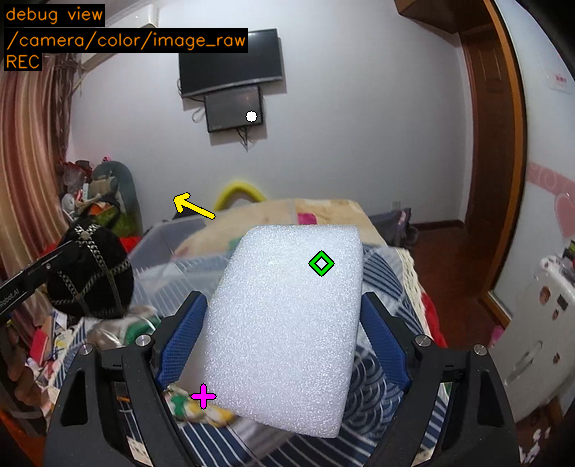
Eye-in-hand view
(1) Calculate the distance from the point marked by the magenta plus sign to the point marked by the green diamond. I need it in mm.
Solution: 98
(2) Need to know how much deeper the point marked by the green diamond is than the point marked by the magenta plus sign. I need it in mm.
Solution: 48
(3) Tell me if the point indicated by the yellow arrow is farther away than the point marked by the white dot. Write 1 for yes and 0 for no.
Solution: 1
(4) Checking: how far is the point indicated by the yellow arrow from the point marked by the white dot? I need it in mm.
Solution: 860
